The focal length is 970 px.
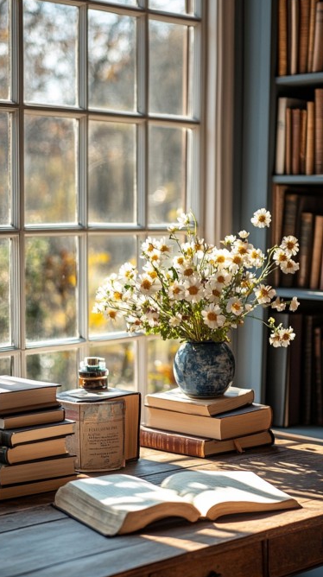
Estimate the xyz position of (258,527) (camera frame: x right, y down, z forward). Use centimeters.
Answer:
(20, 49, 197)

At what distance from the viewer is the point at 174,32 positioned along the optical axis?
307 centimetres

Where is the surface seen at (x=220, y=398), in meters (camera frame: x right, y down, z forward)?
(0.16, 0.29, 2.57)

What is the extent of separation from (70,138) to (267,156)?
2.17ft

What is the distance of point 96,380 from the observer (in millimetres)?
2442

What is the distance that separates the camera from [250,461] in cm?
246

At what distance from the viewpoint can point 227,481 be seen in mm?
2181

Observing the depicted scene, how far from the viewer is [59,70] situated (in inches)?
108

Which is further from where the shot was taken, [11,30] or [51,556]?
[11,30]

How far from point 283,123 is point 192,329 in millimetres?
863

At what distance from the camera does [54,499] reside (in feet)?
6.86

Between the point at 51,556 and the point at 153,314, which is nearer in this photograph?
the point at 51,556

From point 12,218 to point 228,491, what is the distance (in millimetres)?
1008

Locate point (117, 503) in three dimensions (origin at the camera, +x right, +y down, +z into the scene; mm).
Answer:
(-88, 434, 1955)

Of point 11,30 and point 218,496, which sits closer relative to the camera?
point 218,496

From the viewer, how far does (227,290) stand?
2.56m

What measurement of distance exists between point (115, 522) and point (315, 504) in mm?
479

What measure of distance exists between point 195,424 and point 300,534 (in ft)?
1.78

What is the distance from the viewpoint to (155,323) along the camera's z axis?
255 cm

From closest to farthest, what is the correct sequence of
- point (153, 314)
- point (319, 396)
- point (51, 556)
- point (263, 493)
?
1. point (51, 556)
2. point (263, 493)
3. point (153, 314)
4. point (319, 396)

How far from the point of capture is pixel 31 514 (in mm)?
2019

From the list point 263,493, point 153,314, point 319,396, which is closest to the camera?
point 263,493

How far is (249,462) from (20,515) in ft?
2.21
